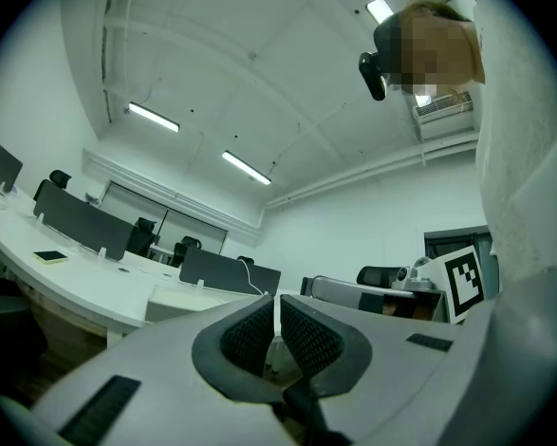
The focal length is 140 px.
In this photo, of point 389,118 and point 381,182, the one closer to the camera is point 389,118.
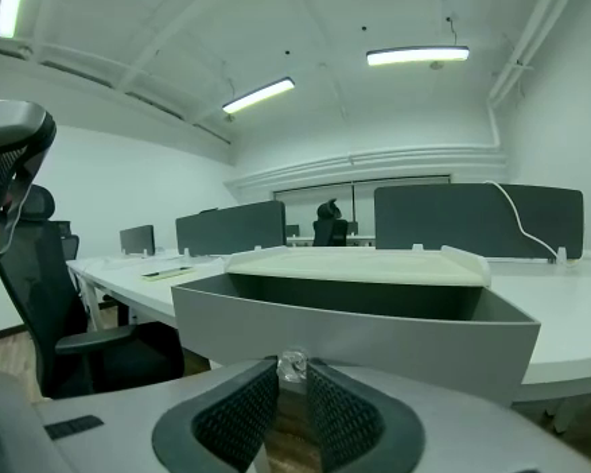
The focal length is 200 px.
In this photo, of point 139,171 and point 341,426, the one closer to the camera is point 341,426.
